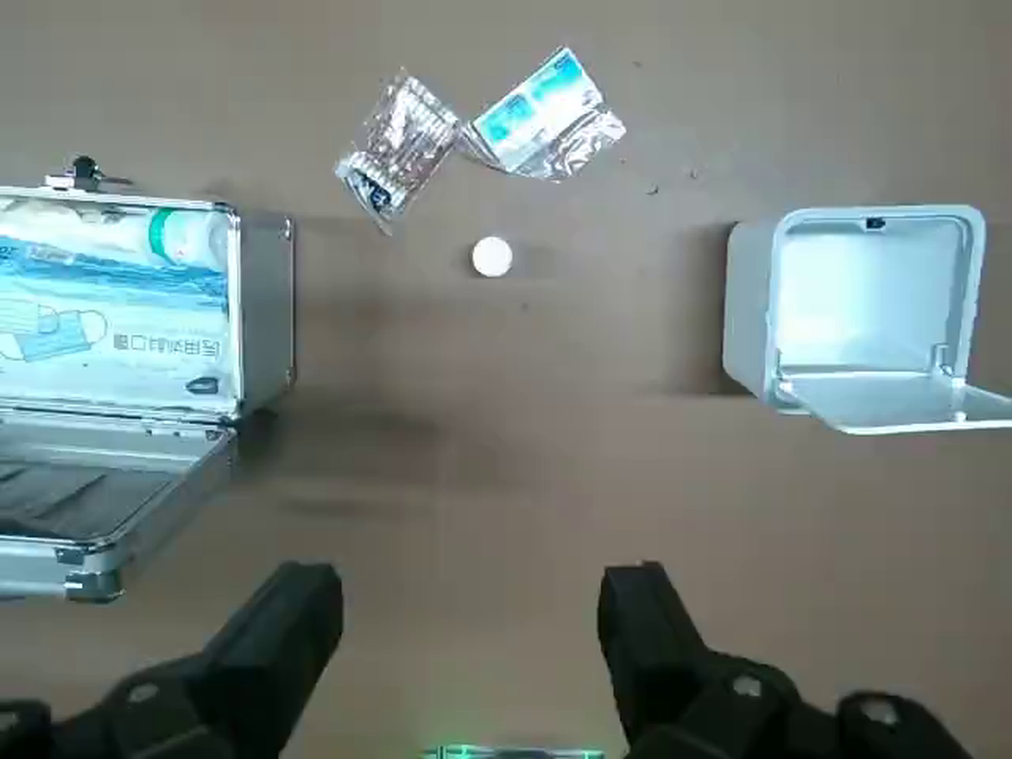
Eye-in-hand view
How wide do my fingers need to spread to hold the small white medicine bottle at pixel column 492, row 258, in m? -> It's about 0.036 m across.
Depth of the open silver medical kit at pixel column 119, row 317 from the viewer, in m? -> Depth: 0.445 m.
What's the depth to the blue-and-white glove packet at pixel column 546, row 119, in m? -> 0.516 m or so.
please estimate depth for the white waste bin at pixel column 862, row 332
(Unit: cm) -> Somewhere near 54.4 cm.
